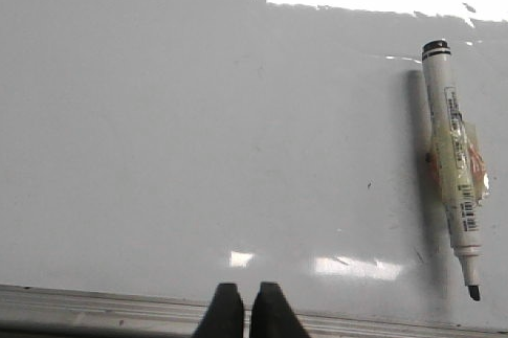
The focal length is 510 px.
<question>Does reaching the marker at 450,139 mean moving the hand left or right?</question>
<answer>I'm going with right.</answer>
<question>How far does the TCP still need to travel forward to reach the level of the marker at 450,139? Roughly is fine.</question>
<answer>I'd say 16 centimetres.</answer>
